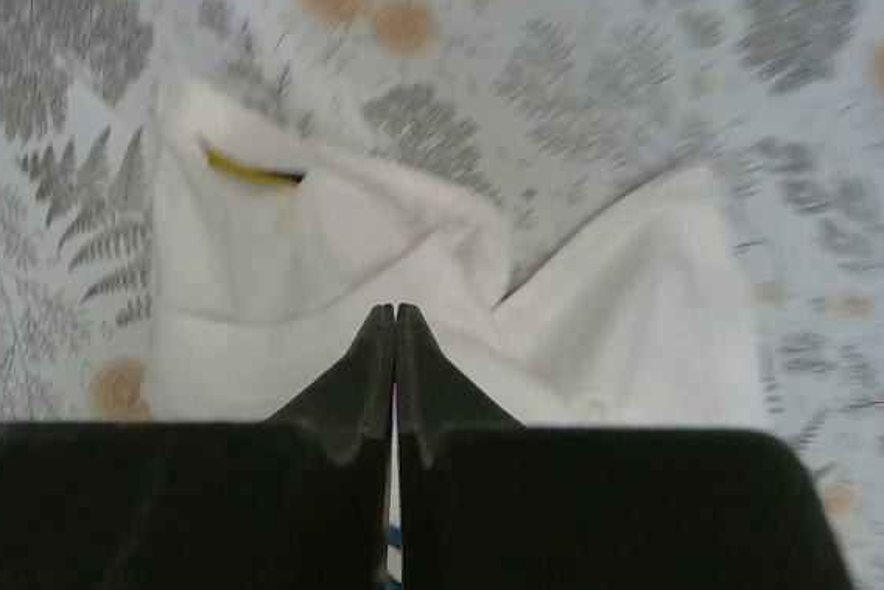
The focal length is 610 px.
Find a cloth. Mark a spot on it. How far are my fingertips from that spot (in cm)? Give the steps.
Where the fingertips would meet: pixel (396, 319), depth ≈ 14.9 cm
Cloth: pixel (631, 330), depth ≈ 28.8 cm
Forward = object depth - fingertip depth = 28.8 - 14.9 = 13.9 cm
Right of the fingertips ≈ 11.0 cm
Down from the fingertips ≈ 2.4 cm
Total distance = √(forward² + right² + down²) = √(13.9² + 11.0² + 2.4²) = 17.9 cm
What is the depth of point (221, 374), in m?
0.24
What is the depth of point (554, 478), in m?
0.03
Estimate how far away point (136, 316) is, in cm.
31.7
